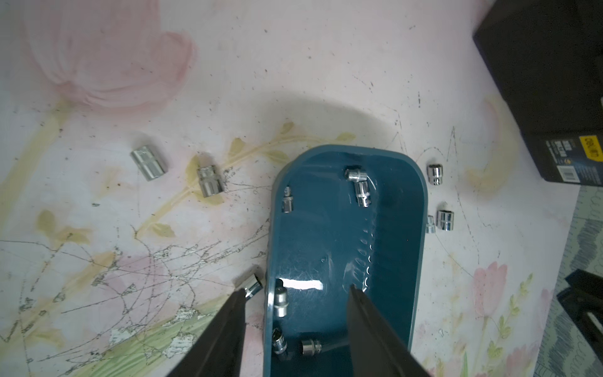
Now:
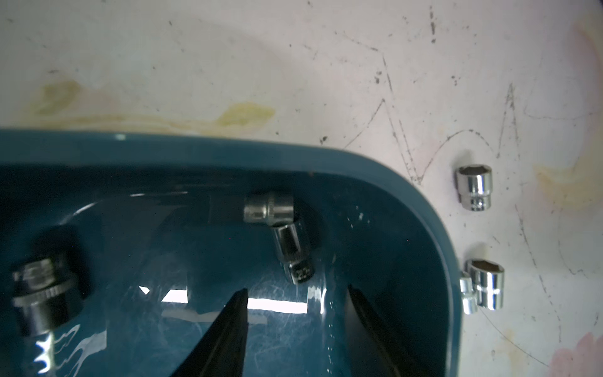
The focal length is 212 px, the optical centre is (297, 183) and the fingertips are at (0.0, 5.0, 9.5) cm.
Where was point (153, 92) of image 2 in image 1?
[315, 127]
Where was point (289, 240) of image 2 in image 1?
[365, 187]
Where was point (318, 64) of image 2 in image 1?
[373, 116]
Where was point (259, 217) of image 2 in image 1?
[354, 177]
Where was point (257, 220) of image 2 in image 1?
[353, 178]
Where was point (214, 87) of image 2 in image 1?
[335, 125]
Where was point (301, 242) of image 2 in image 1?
[368, 189]
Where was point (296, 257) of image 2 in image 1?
[367, 194]
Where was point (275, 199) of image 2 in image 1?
[360, 170]
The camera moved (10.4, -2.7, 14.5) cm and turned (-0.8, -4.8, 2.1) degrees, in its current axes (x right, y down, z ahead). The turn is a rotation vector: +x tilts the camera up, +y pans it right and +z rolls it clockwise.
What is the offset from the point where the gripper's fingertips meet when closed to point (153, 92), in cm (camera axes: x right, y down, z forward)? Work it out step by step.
Match in image 1: (315, 127)
Lens distortion: small
Without the rotation = (315, 127) rotated by (0.8, 4.8, -2.1) degrees = (331, 122)
Disparity in x = 331 - 153 = 178 px
Pixels from centre = 331 - 297 = 34 px
Depth = (focal length * move right - pixels from centre * move ahead) / disparity = (212 * 10.4 - 34 * 14.5) / 178 = (2204.8 - 493) / 178 = 1711.8 / 178 = 9.6 cm
Right of the camera ~ -6.5 cm
Down from the camera ~ -3.8 cm
From the fingertips = (right, down, depth) - fingertips = (-6.5, -3.8, 9.6) - (0.0, 5.0, 9.5) = (-6.5, -8.8, 0.1) cm
Would closing now pinch that exact spot? no
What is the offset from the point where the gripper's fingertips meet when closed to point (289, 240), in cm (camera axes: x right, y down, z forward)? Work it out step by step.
Match in image 1: (365, 187)
Lens distortion: small
Without the rotation = (365, 187) rotated by (0.8, 4.8, -2.1) degrees = (385, 181)
Disparity in x = 385 - 289 = 96 px
Pixels from centre = 385 - 297 = 88 px
Depth = (focal length * move right - pixels from centre * move ahead) / disparity = (212 * 10.4 - 88 * 14.5) / 96 = (2204.8 - 1276) / 96 = 928.8 / 96 = 9.7 cm
Right of the camera ~ -0.4 cm
Down from the camera ~ 2.4 cm
From the fingertips = (right, down, depth) - fingertips = (-0.4, 2.4, 9.7) - (0.0, 5.0, 9.5) = (-0.4, -2.6, 0.2) cm
Would closing now pinch that exact spot? no
